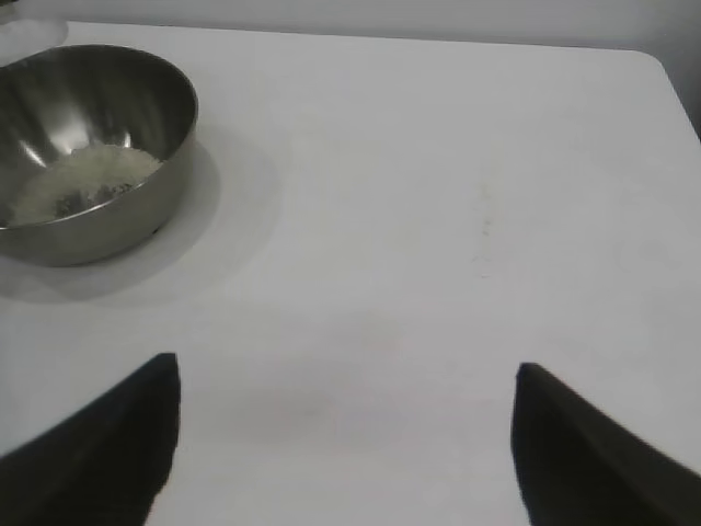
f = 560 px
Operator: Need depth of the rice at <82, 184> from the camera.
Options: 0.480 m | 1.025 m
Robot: 0.480 m
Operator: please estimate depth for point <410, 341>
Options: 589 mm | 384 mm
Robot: 384 mm
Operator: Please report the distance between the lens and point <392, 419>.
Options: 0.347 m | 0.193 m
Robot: 0.347 m
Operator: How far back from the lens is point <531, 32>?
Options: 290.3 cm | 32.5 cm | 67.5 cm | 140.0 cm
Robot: 67.5 cm
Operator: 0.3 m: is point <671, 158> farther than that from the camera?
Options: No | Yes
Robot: Yes
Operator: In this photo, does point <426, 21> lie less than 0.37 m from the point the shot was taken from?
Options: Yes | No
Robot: No
